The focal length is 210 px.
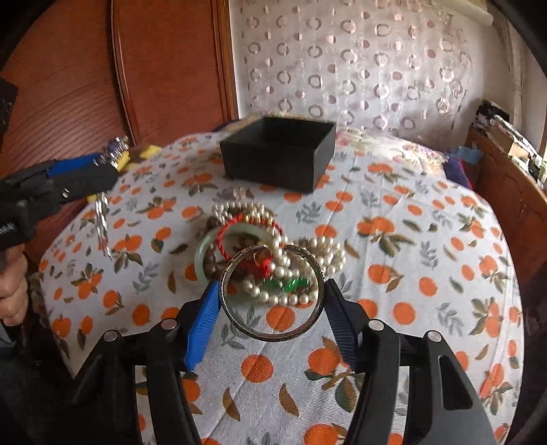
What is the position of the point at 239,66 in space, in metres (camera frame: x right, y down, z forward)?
(-0.360, -1.792, 1.760)

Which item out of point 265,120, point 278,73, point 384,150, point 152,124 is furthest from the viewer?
point 278,73

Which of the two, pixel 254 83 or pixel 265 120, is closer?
pixel 265 120

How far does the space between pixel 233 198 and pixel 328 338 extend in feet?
0.619

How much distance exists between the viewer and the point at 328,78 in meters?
1.562

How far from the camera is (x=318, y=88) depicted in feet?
5.510

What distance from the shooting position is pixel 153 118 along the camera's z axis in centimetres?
78.2

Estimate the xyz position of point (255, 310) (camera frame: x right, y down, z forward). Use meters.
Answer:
(-0.013, 0.060, 0.153)

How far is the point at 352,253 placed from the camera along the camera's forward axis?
0.184 m

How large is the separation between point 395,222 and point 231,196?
0.197 meters

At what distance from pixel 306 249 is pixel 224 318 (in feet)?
0.296

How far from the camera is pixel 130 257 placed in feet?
0.636

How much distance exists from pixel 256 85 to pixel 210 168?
2.146 metres

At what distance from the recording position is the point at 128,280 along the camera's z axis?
17.3 centimetres

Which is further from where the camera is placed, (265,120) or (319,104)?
(319,104)

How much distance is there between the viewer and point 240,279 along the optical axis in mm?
168

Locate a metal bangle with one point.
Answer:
(272, 294)

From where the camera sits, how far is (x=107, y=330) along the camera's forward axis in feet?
0.442
